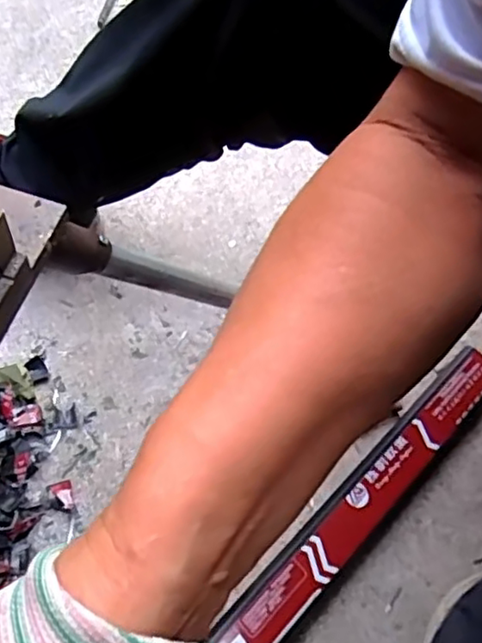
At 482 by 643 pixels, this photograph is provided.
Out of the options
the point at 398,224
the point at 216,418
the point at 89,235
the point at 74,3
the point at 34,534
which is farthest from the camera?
the point at 74,3

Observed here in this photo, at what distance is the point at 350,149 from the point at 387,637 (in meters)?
0.472

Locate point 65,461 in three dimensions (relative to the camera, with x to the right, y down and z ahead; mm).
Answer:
(-174, 137, 612)

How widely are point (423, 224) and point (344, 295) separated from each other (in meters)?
0.048

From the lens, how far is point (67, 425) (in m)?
0.626

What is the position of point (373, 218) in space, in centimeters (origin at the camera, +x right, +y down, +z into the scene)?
(5.3, -4.2, 25.4)

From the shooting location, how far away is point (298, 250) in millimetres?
262

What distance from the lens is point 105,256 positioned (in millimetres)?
421

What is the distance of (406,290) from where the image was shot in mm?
255

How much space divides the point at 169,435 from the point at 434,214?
0.463 ft

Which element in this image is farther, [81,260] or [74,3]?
[74,3]

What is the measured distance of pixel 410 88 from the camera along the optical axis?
26.6 centimetres

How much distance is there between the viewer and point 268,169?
79.9 cm

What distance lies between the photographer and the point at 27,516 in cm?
58.0

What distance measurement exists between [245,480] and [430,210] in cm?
13.4

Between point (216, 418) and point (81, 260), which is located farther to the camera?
point (81, 260)

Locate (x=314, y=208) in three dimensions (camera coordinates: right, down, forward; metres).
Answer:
(0.031, -0.049, 0.268)

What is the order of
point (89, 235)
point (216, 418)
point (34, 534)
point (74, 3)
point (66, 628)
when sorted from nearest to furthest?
point (66, 628)
point (216, 418)
point (89, 235)
point (34, 534)
point (74, 3)

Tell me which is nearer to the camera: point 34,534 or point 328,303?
point 328,303

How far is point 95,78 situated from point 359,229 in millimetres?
329

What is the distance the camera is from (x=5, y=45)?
0.866 metres

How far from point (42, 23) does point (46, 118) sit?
489 mm

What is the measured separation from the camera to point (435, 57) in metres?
0.239
